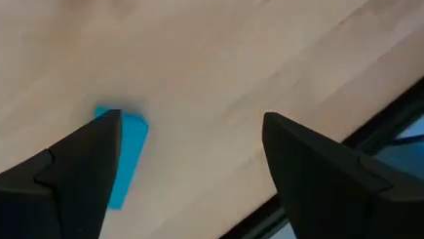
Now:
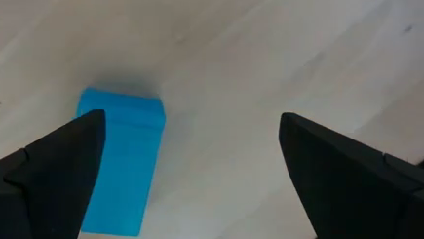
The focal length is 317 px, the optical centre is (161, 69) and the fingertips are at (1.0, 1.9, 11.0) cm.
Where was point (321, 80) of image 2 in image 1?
[241, 115]
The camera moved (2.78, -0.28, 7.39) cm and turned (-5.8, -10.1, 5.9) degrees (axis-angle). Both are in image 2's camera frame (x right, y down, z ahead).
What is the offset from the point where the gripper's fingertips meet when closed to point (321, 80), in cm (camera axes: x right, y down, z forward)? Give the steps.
In image 1: (241, 115)
Lens distortion: small, but the parallax is too slight for a reliable depth
Estimated depth ~ 14.6 cm
Right of the camera = (x - centre x) * depth / focal length = (321 - 161) * 14.6 / 317 = 7.4 cm
Down from the camera = (y - centre y) * depth / focal length = (80 - 69) * 14.6 / 317 = 0.5 cm
Offset = (right, down, depth) - fingertips = (7.4, 0.5, 14.6) - (1.0, 1.9, 11.0) = (6.4, -1.4, 3.6) cm
Is that point where the fingertips would close? no
